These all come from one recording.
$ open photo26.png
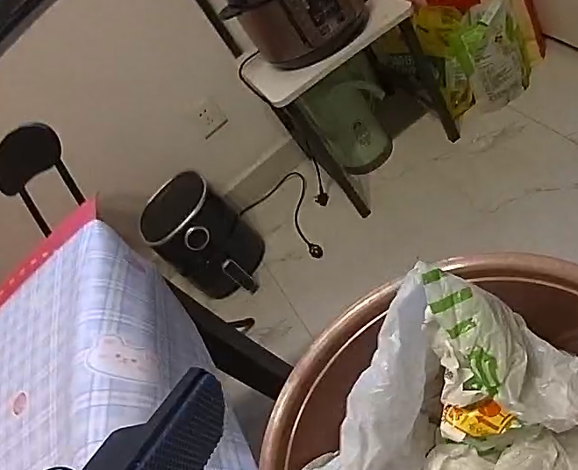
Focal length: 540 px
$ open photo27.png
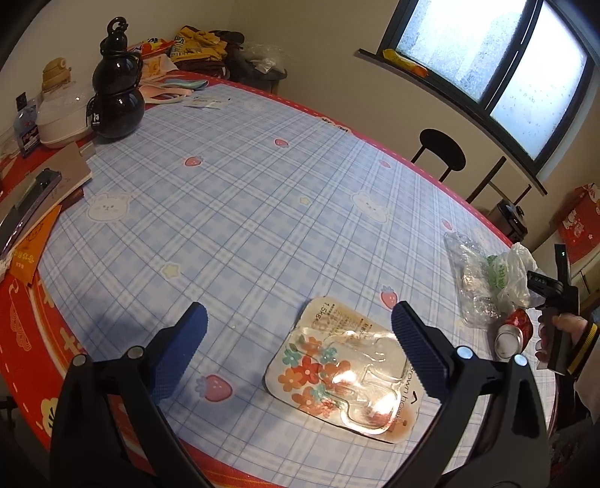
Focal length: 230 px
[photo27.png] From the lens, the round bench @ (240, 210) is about 270 mm away.
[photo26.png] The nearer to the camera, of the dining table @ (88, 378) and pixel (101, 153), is the dining table @ (88, 378).
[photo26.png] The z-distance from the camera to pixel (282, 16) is 1069 mm.
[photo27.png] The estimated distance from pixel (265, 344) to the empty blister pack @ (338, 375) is 72 mm.
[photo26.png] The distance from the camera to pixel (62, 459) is 383 mm.
